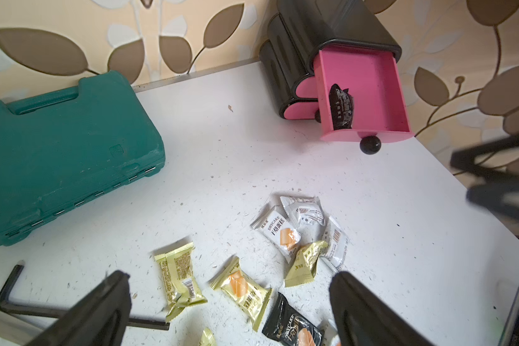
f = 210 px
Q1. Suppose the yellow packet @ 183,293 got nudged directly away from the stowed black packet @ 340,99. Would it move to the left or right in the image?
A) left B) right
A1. A

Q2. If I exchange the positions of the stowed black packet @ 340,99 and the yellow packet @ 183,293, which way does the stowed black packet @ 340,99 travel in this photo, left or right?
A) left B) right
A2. A

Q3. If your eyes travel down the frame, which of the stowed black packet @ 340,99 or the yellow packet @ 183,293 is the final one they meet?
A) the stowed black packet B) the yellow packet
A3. B

